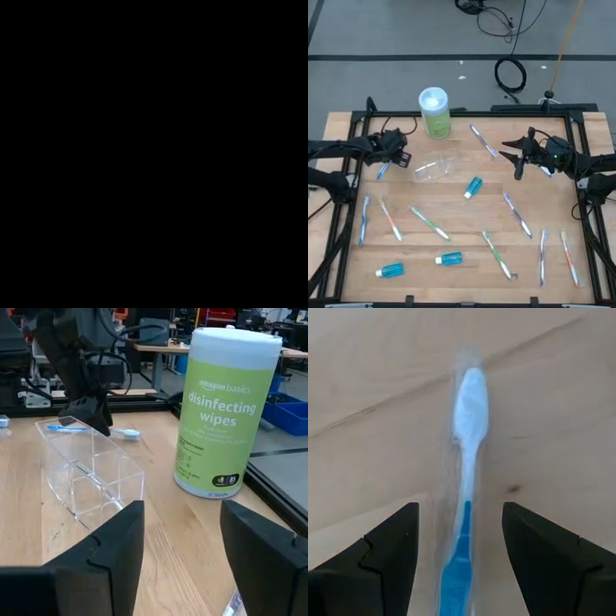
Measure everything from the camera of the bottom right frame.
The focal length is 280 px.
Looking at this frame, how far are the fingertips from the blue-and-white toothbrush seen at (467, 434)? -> The fingertips are 1.3in from the blue-and-white toothbrush seen at (467, 434).
